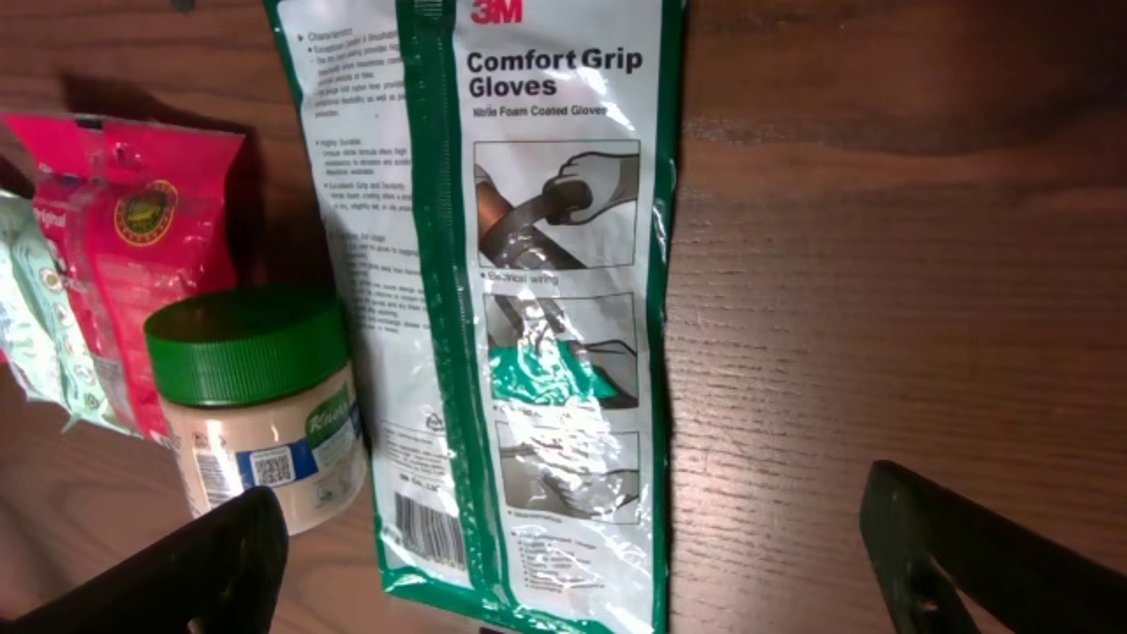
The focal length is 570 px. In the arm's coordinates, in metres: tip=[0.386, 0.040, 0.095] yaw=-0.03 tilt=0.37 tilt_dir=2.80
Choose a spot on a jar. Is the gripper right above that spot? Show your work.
Jar: pixel (249, 346)
Where the gripper would land: (669, 327)
Offset right in the image ~ -0.127 m
Offset up in the image ~ -0.006 m
Image right, in the arm's axes = (cos(yaw), sin(yaw)) = (cos(-0.03), sin(-0.03)) = (1.000, -0.030)
Image up, in the arm's axes = (-sin(yaw), cos(yaw)) = (0.030, 1.000)
Move = offset right * image right + offset up * image up = -0.127 * (1.000, -0.030) + (-0.006) * (0.030, 1.000) = (-0.127, -0.002) m
Goal = tip + move = (0.386, 0.040) + (-0.127, -0.002) = (0.259, 0.038) m
Length of the move = sqrt((-0.127)**2 + (-0.002)**2) = 0.127 m
Lined up (within 0.02 m)? 0.127 >= 0.02, so no
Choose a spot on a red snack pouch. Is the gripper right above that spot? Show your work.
Red snack pouch: pixel (134, 175)
Where the gripper would land: (669, 327)
Offset right in the image ~ -0.214 m
Offset up in the image ~ 0.044 m
Image right, in the arm's axes = (cos(yaw), sin(yaw)) = (cos(-0.03), sin(-0.03)) = (1.000, -0.030)
Image up, in the arm's axes = (-sin(yaw), cos(yaw)) = (0.030, 1.000)
Move = offset right * image right + offset up * image up = -0.214 * (1.000, -0.030) + 0.044 * (0.030, 1.000) = (-0.213, 0.050) m
Goal = tip + move = (0.386, 0.040) + (-0.213, 0.050) = (0.173, 0.090) m
Length of the move = sqrt((-0.213)**2 + 0.050**2) = 0.219 m
Lined up (within 0.02 m)? 0.219 >= 0.02, so no
